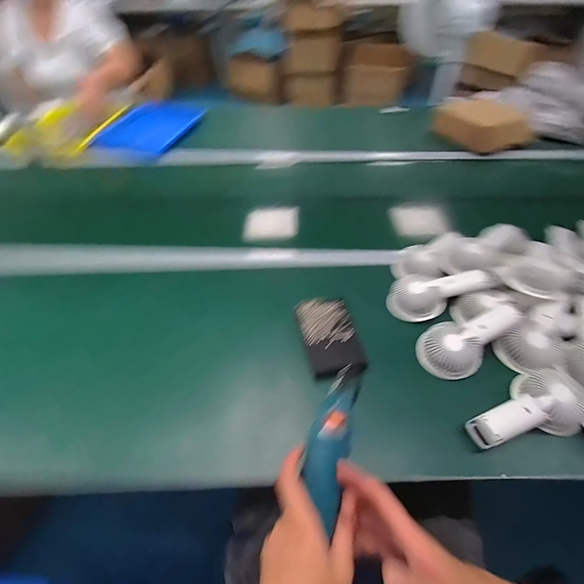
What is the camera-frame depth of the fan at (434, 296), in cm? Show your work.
Edges: (389, 291), (501, 283)
Physical size across the line of sight ~ 20.6 cm
Size in the image = sqrt((501 - 389)**2 + (291 - 283)**2) = 112 px
Focal length ~ 320 px
Distance from the camera = focal length * physical size / size in the image = 320 * 20.6 / 112 = 58.9 cm
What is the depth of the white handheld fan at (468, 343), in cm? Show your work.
Edges: (415, 351), (523, 317)
Physical size across the line of sight ~ 18.4 cm
Size in the image = sqrt((523 - 415)**2 + (351 - 317)**2) = 113 px
Distance from the camera = focal length * physical size / size in the image = 320 * 18.4 / 113 = 52.1 cm
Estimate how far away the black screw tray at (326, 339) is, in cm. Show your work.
Edges: (312, 299), (334, 376)
Physical size across the line of sight ~ 14.0 cm
Size in the image = sqrt((334 - 312)**2 + (376 - 299)**2) = 80 px
Distance from the camera = focal length * physical size / size in the image = 320 * 14.0 / 80 = 56.0 cm
